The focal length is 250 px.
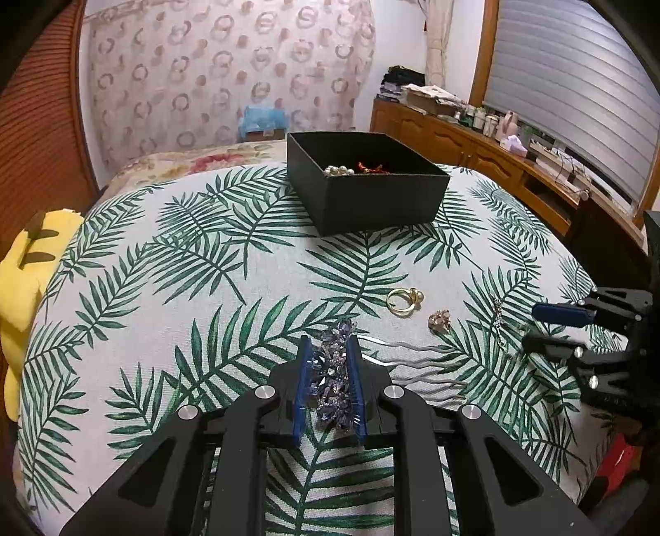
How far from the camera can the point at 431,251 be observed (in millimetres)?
215

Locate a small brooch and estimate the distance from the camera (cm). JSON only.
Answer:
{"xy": [438, 320], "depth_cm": 15.6}

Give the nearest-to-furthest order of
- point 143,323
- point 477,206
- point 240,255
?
point 143,323 < point 240,255 < point 477,206

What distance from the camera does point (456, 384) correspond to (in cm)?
13.2

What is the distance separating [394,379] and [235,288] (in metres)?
0.118

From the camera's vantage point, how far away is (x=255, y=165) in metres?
0.298

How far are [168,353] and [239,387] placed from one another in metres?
0.051

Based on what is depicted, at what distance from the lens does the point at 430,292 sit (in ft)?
0.595

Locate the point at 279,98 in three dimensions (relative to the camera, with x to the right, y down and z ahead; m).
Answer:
(-0.398, -1.441, 1.604)

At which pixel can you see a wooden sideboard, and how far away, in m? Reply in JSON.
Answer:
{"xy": [495, 153], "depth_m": 1.038}

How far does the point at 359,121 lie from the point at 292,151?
217.0cm

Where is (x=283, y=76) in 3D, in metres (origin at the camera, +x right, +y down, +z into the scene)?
(-0.359, -1.592, 1.475)

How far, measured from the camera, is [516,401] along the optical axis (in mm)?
122

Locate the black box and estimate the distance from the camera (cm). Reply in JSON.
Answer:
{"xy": [364, 182], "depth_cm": 18.1}

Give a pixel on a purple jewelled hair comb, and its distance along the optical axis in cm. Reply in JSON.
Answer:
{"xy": [332, 385], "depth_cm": 11.5}

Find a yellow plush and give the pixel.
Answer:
[20,280]

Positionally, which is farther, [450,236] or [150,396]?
[450,236]

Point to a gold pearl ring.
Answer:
[404, 297]

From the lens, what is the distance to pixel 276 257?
19.0cm

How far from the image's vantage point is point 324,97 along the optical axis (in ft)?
5.544

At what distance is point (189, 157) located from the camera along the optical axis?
3.359ft

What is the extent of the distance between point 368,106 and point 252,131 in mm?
1060

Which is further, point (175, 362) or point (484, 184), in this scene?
point (484, 184)
